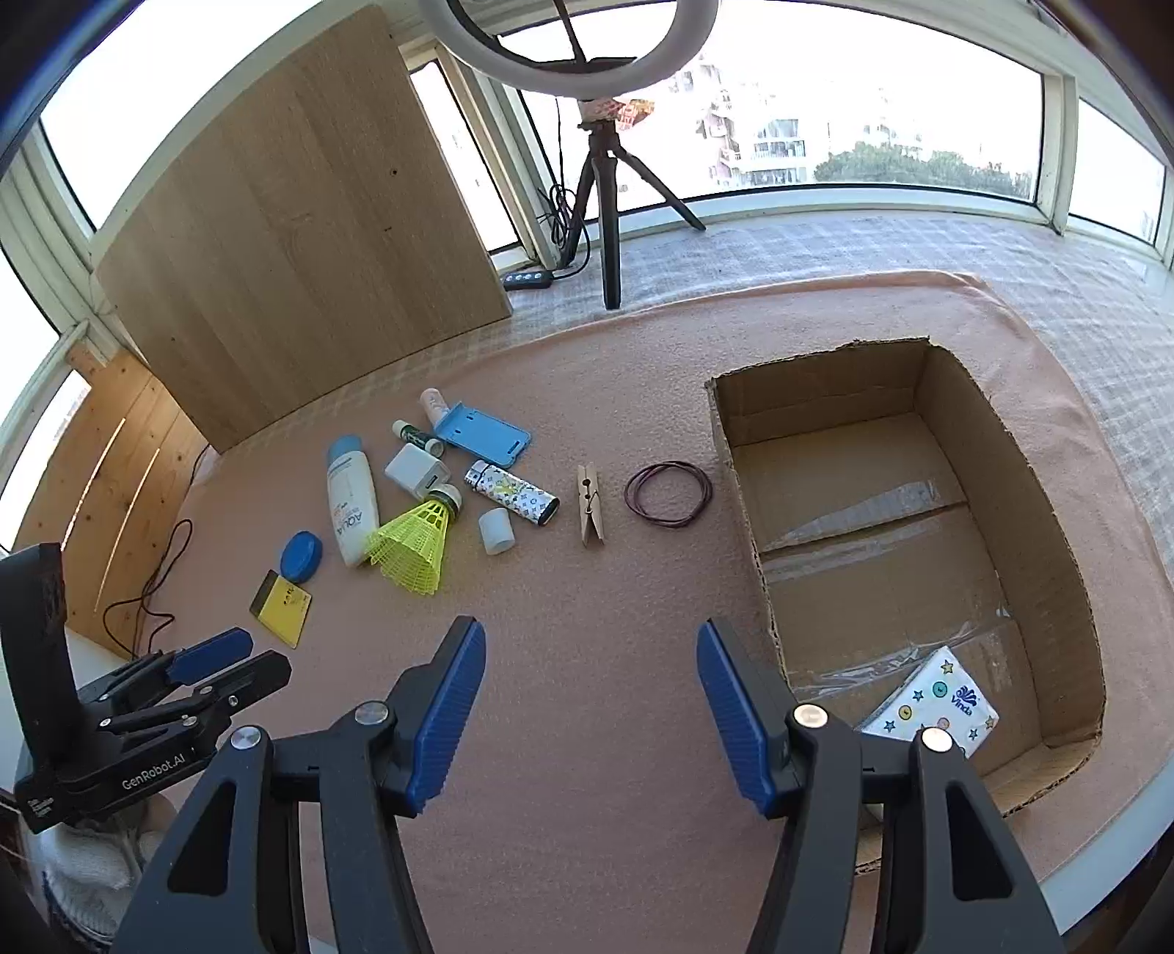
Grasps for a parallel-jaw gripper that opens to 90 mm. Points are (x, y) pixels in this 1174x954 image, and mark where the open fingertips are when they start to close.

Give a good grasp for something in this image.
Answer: [[569, 512], [617, 502]]

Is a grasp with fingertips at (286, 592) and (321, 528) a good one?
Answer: Yes

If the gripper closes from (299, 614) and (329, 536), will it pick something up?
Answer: No

